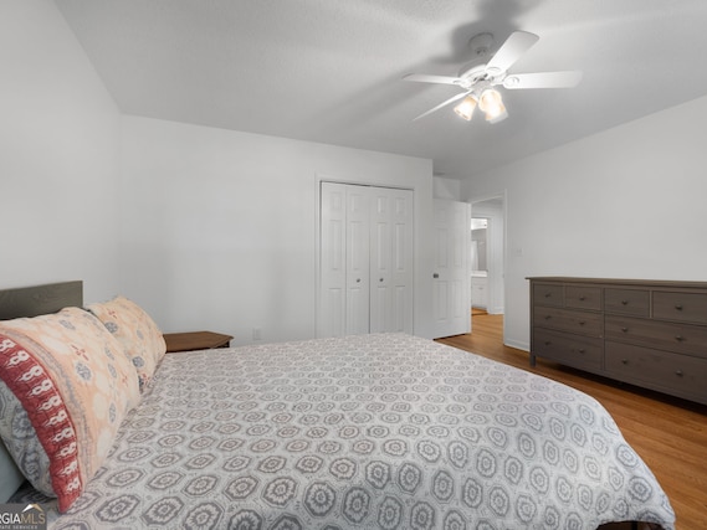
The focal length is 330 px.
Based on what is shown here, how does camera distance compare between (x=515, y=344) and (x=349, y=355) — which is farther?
(x=515, y=344)

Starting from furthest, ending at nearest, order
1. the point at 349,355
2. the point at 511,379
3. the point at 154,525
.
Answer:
the point at 349,355, the point at 511,379, the point at 154,525

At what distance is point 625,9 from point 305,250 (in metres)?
2.99

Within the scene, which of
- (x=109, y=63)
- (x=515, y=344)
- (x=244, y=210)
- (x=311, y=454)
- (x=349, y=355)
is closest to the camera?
(x=311, y=454)

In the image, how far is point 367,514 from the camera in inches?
31.0

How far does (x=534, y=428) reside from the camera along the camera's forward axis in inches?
40.3

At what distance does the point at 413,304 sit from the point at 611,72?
9.52ft

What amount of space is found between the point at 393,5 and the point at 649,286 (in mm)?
2721

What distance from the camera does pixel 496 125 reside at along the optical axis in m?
3.05

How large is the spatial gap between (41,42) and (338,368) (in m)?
2.05

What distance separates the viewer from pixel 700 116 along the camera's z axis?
8.21 ft

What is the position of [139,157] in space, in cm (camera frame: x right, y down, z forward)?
(-191, -97, 302)

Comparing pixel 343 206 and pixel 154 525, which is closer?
pixel 154 525

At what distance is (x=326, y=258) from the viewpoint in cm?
373

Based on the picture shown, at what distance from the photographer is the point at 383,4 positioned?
163 centimetres

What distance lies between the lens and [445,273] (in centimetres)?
470

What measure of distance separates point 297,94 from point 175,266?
1.91 metres

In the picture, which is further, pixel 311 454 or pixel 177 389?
pixel 177 389

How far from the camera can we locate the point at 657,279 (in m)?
2.76

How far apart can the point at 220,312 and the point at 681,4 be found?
3.85 meters

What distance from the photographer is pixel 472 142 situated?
11.6 ft

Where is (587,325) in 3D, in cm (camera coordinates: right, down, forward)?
(217, 56, 294)

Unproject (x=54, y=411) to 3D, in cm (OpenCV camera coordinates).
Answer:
(-66, 32, 75)
